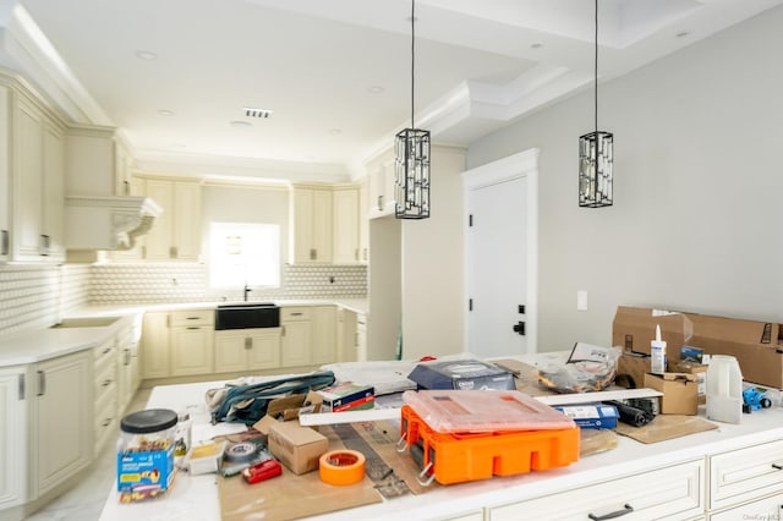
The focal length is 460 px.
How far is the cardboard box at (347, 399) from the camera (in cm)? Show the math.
Edge pixels: (321, 402), (375, 391)
Real size parallel to the image plane ≈ 17.4 cm
Size in pixels = √((375 - 321)² + (402 - 391)²) = 55 px
Depth = focal length · real size / size in pixels = 460 · 17.4 / 55 = 145.5 cm
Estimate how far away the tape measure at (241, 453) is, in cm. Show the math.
Edge pixels: (224, 451), (259, 451)
Real size parallel to the image plane ≈ 8.9 cm
Size in pixels = 259 - 224 = 35 px
Depth = focal length · real size / size in pixels = 460 · 8.9 / 35 = 117.0 cm
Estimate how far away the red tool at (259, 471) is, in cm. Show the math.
Edge pixels: (242, 478), (281, 464)
Real size parallel to the image plane ≈ 9.7 cm
Size in pixels = √((281 - 242)² + (478 - 464)²) = 41 px
Depth = focal length · real size / size in pixels = 460 · 9.7 / 41 = 108.8 cm
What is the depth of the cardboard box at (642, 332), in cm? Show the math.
Edge pixels: (612, 323), (690, 341)
Real size parallel to the image plane ≈ 38.9 cm
Size in pixels = √((690 - 612)² + (341 - 323)²) = 80 px
Depth = focal length · real size / size in pixels = 460 · 38.9 / 80 = 223.7 cm
